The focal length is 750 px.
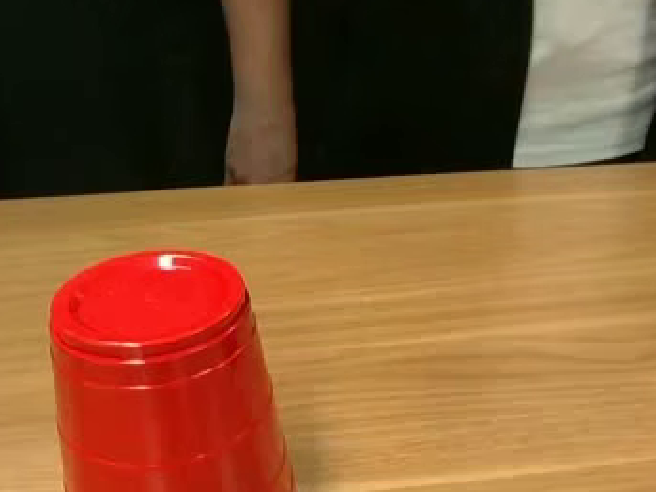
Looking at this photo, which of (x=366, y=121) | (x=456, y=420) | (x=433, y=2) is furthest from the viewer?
(x=366, y=121)

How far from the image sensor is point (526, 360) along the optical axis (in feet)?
1.284

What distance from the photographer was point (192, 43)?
656 millimetres

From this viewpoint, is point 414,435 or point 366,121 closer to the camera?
point 414,435

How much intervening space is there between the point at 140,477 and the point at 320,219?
0.346 metres

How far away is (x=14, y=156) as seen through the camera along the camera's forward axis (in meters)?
0.667

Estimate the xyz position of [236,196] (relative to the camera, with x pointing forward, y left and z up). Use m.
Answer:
(0.602, 0.073, 0.039)

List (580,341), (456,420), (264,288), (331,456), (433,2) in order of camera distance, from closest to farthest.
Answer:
(331,456)
(456,420)
(580,341)
(264,288)
(433,2)

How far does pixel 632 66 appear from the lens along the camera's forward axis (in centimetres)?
66.5

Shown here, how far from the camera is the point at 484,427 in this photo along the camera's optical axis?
344 mm

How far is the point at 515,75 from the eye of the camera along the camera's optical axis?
2.137ft

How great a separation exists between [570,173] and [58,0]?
446 mm

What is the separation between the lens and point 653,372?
1.247ft

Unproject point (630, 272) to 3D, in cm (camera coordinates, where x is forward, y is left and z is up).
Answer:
(47.7, -19.4, -1.7)

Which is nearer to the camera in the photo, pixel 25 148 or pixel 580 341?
pixel 580 341

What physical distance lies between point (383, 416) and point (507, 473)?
6.5 cm

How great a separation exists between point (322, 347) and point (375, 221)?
16.9cm

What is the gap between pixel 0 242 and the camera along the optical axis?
21.01 inches

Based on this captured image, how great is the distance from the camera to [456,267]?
487mm

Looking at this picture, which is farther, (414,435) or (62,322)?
(414,435)

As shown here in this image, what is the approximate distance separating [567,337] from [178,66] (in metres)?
0.416

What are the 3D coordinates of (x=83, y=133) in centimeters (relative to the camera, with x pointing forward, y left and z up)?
(67.0, 21.5, 9.9)

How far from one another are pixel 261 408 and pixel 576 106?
52.5 cm
